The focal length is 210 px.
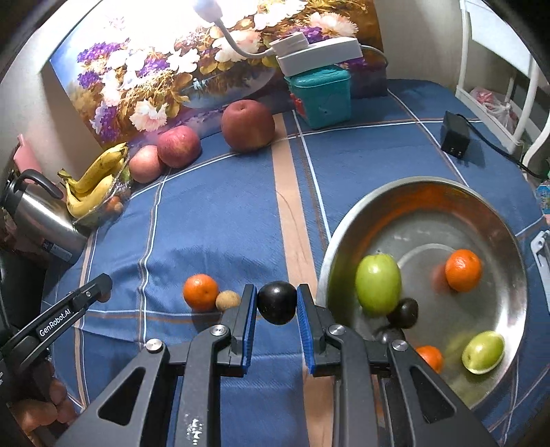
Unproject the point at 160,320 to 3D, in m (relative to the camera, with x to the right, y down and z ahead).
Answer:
(-0.139, 0.102, 0.215)

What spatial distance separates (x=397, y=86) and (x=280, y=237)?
16.14 inches

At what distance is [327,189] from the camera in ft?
0.74

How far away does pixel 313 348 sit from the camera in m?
0.07

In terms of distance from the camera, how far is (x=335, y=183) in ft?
0.74

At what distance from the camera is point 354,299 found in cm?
16.9

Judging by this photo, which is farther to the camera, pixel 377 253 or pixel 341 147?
pixel 341 147

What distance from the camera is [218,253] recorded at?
0.23 meters

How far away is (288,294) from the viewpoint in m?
0.12

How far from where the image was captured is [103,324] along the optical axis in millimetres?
235

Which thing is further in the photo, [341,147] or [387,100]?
[387,100]

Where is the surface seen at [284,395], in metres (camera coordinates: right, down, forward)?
(0.009, 0.143, 0.151)

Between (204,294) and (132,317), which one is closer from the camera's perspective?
(204,294)

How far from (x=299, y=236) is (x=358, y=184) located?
9.1cm

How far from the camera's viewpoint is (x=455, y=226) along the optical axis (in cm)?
16.6

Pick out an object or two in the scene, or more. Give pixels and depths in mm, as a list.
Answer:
- dark plum (277,303): 113 mm
- steel bowl (430,193): 171 mm

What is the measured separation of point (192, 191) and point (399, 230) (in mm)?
275

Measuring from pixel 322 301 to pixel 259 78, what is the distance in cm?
33.9
